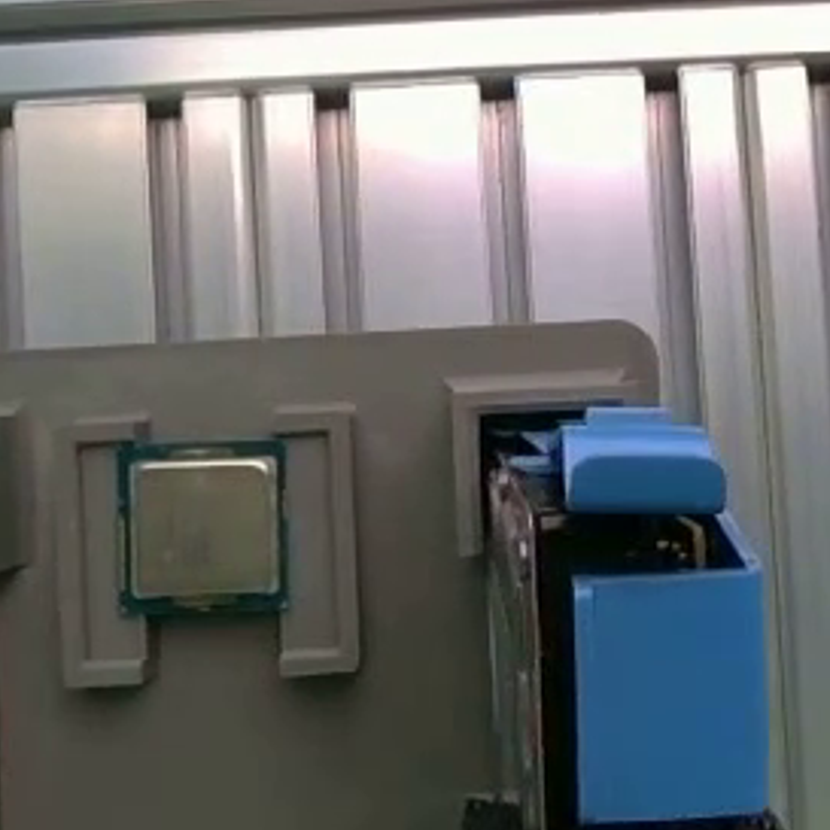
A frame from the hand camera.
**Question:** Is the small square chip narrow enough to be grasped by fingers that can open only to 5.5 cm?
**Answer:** yep

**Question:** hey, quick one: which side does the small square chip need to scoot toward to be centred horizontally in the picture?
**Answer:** right

